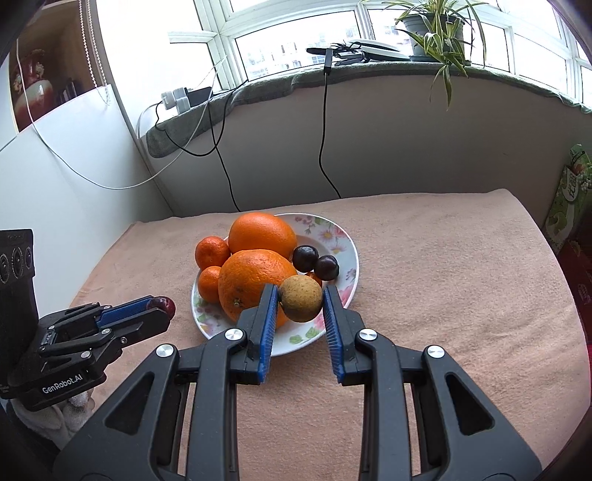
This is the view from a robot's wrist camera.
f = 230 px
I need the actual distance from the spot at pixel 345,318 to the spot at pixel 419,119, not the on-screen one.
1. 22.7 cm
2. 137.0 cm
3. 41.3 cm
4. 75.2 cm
3.
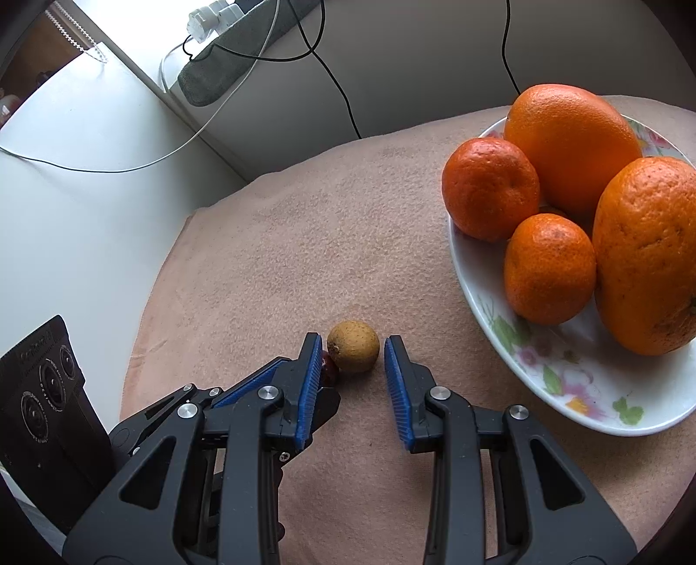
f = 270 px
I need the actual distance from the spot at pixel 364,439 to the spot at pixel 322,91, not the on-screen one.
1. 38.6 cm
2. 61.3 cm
1.
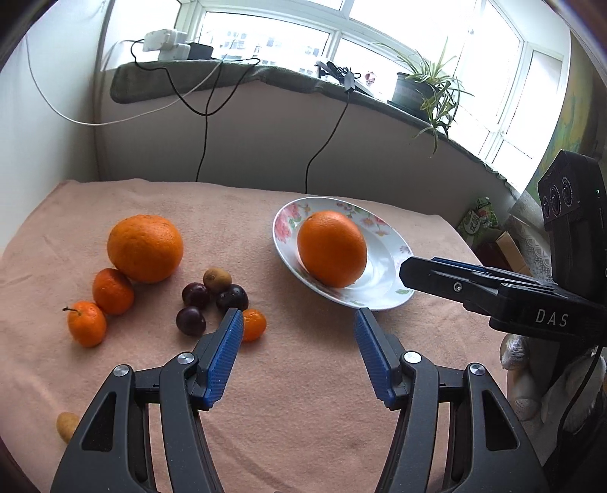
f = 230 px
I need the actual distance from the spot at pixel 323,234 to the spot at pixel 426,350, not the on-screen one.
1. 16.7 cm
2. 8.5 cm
1.
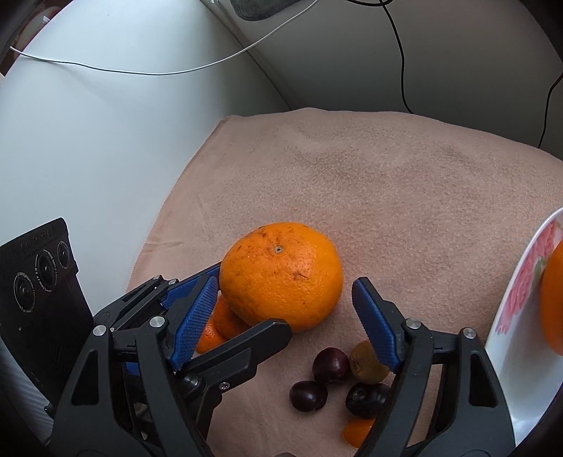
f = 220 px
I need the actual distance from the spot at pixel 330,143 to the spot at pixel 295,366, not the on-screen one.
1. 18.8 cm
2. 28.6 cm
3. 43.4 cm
1.
